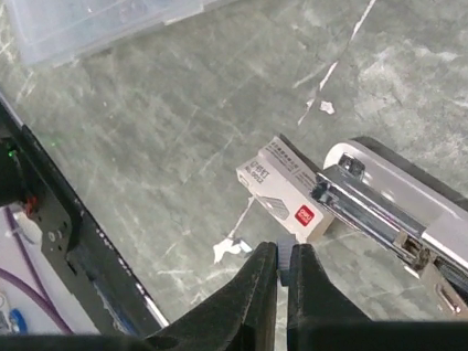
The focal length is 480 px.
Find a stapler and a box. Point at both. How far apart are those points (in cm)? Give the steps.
Stapler: at (454, 252), depth ≈ 19.7 cm
Box: at (275, 174), depth ≈ 24.9 cm
Gap in the image plane ≈ 8.4 cm
Depth gap = 24.9 - 19.7 = 5.2 cm
Straight-line distance = √(gap in the image plane² + depth gap²) = √(8.4² + 5.2²) = 9.9 cm
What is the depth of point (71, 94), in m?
0.395
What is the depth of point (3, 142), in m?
0.468
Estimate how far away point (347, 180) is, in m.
0.231
